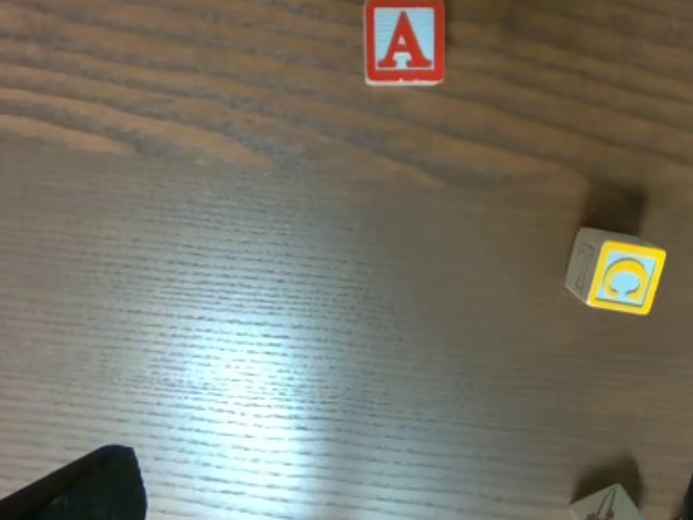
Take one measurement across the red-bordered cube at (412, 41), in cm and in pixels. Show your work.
True size ≈ 2.9 cm
Edges: (365, 41), (444, 41)
Size in pixels = 444 - 365 = 79 px
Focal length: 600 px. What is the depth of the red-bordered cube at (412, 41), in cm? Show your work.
Depth = focal length · true size / size in pixels = 600 · 2.9 / 79 = 22.0 cm
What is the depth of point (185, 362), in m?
0.278
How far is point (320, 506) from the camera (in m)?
0.304
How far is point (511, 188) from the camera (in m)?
0.271
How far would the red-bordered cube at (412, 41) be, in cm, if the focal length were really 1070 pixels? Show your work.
Depth = focal length · true size / size in pixels = 1070 · 2.9 / 79 = 39.3 cm
